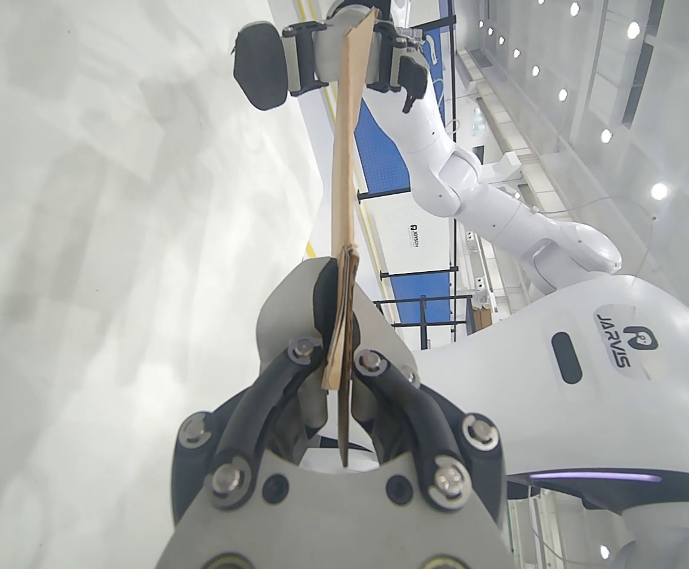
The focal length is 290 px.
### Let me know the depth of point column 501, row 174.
5469 millimeters

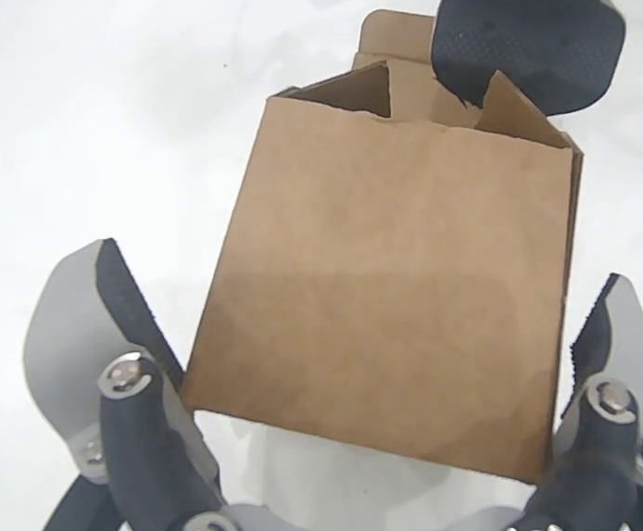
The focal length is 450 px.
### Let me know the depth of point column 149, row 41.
230 millimeters

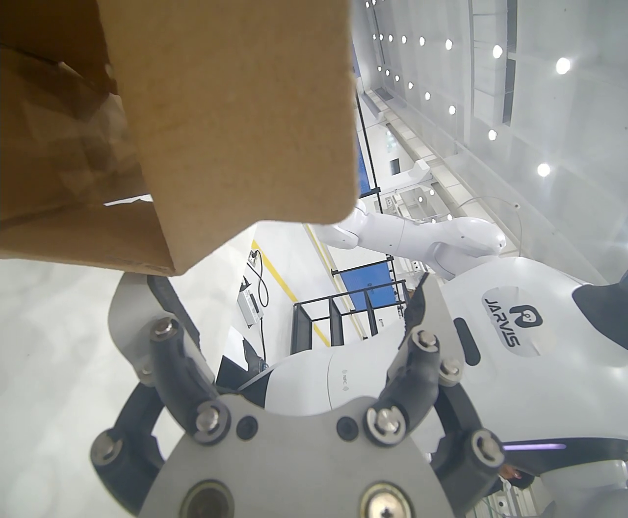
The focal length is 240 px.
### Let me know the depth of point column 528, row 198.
3779 millimeters

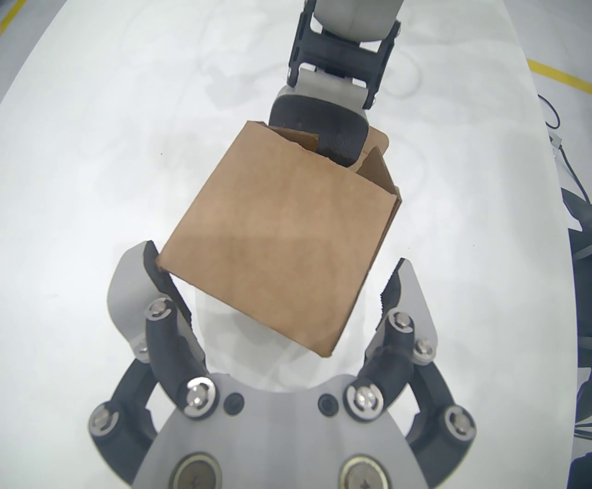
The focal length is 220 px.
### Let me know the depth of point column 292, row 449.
49 millimeters

